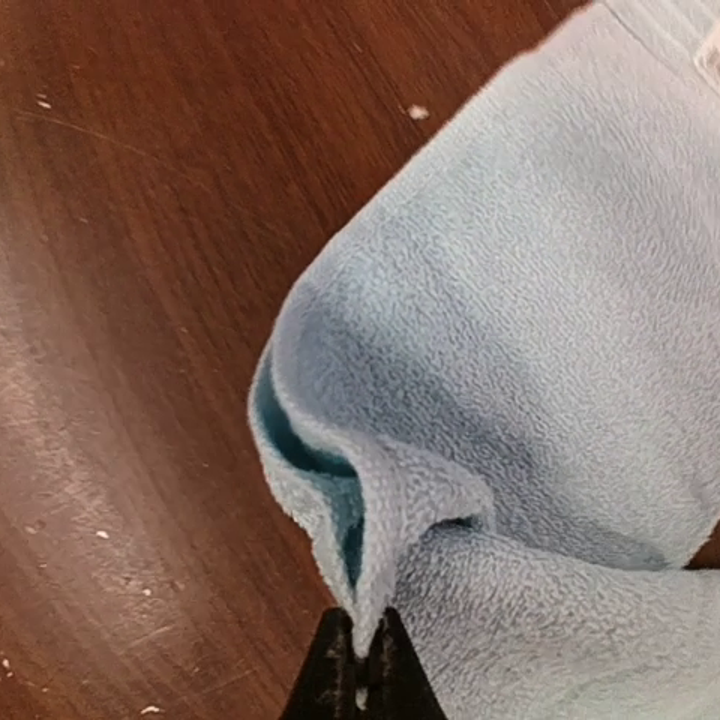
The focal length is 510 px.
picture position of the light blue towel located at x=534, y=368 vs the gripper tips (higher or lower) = higher
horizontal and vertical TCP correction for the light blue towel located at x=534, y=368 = right by 5 centimeters, up by 3 centimeters
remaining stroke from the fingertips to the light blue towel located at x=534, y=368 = 6 centimeters
